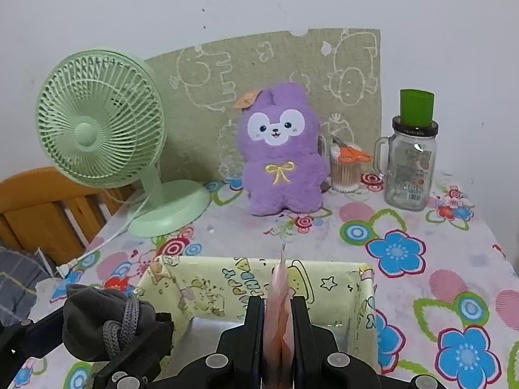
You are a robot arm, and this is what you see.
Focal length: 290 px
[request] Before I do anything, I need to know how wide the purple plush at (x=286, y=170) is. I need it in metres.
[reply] 0.12 m.
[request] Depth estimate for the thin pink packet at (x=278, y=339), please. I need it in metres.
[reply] 0.09 m.
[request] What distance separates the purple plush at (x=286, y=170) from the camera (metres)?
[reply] 0.42 m.
